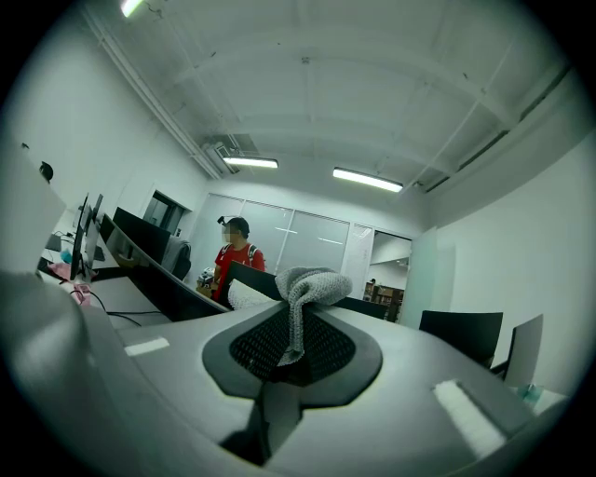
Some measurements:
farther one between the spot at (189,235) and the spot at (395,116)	the spot at (189,235)
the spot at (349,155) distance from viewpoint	2.61 m
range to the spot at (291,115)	2.06 m
